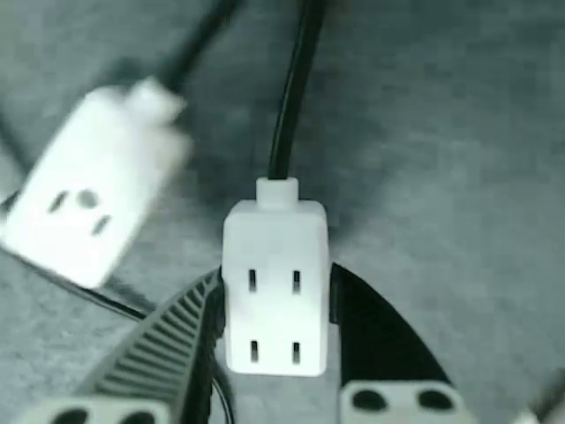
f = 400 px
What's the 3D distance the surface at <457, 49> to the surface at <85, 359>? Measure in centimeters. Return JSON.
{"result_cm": 16.9}

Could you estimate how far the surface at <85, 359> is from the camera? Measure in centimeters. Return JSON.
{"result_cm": 15.4}

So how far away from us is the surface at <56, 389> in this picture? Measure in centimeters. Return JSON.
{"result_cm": 15.8}

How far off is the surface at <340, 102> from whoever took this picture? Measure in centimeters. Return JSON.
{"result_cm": 12.1}

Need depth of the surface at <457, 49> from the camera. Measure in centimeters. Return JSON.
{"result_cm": 11.7}

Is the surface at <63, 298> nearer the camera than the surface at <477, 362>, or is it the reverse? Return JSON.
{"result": "surface at <63, 298>"}

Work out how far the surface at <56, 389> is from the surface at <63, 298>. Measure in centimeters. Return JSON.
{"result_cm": 4.5}

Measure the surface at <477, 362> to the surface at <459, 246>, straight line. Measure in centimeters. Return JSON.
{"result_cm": 6.2}

